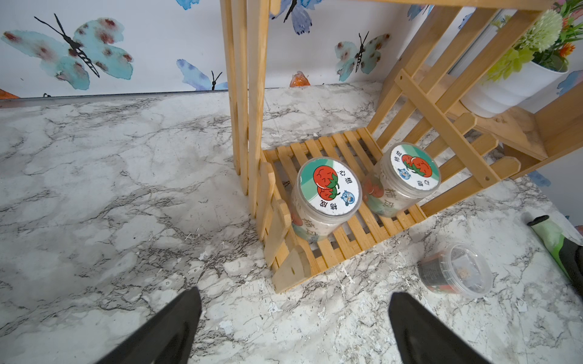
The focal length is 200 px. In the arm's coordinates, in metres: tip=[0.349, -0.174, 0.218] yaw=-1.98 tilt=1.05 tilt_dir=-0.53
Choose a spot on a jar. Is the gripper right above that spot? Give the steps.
Jar: at (404, 178)
Where the gripper would land: (262, 315)
Error right in the image ≈ 0.170 m
Error up in the image ≈ 0.146 m
Image right, in the arm's axes = (cos(yaw), sin(yaw)) = (cos(-1.98), sin(-1.98)) = (-0.398, -0.917)
Image up, in the arm's axes = (-sin(yaw), cos(yaw)) = (0.917, -0.398)
Move = error right · image right + error up · image up = 0.170 · (-0.398, -0.917) + 0.146 · (0.917, -0.398) = (0.066, -0.214) m
New position = tip + move = (0.349, -0.174) + (0.066, -0.214) = (0.415, -0.388) m
Distance to move = √(0.066² + (-0.214)²) = 0.224 m
Lined up (within 0.02 m)? 0.224 ≥ 0.02, so no
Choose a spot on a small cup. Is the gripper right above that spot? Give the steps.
Small cup: at (456, 271)
Where the gripper would land: (262, 315)
Error right in the image ≈ 0.264 m
Error up in the image ≈ 0.050 m
Image right, in the arm's axes = (cos(yaw), sin(yaw)) = (cos(-1.98), sin(-1.98)) = (-0.398, -0.917)
Image up, in the arm's axes = (-sin(yaw), cos(yaw)) = (0.917, -0.398)
Move = error right · image right + error up · image up = 0.264 · (-0.398, -0.917) + 0.050 · (0.917, -0.398) = (-0.059, -0.262) m
New position = tip + move = (0.349, -0.174) + (-0.059, -0.262) = (0.290, -0.436) m
Distance to move = √((-0.059)² + (-0.262)²) = 0.269 m
Lined up (within 0.02 m)? 0.269 ≥ 0.02, so no
